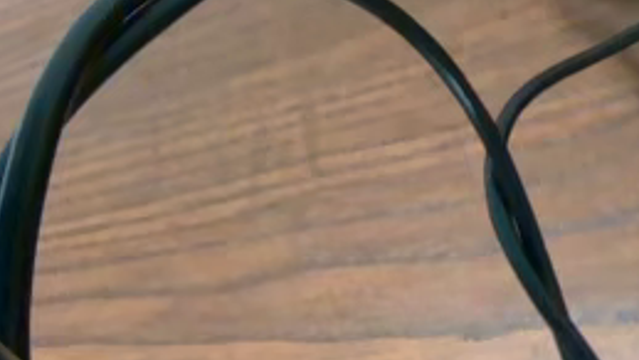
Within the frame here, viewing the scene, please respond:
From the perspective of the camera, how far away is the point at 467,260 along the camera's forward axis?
0.842ft

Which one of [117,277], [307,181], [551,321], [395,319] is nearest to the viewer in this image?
[551,321]

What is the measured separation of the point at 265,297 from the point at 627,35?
154 mm

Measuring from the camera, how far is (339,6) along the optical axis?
28.6 cm

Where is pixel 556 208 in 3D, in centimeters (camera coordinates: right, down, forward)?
(7.4, 0.9, 24.3)

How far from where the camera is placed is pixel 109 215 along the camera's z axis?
13.10 inches

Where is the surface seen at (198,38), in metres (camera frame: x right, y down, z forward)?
(-0.045, -0.055, 0.316)

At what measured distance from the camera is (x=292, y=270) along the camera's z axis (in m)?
0.290

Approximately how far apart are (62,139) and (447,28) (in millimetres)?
171

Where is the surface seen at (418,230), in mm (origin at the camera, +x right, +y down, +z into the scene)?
(33, 17, 266)

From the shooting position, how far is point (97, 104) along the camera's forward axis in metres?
0.339

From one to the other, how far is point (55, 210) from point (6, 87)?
0.061 m

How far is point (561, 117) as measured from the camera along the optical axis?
24.3 cm

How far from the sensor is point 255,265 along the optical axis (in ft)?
0.976

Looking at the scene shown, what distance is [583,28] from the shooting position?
0.241m

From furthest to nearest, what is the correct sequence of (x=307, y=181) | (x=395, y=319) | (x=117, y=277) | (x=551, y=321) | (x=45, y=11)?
(x=45, y=11)
(x=117, y=277)
(x=307, y=181)
(x=395, y=319)
(x=551, y=321)

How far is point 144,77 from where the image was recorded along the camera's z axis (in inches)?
12.90

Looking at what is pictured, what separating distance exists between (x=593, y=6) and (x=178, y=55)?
160mm

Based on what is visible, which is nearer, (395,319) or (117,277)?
(395,319)

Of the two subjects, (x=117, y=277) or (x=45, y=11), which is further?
(x=45, y=11)

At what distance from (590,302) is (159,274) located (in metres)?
0.164

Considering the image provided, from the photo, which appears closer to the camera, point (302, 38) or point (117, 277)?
point (302, 38)

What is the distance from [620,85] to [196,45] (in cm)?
16.2
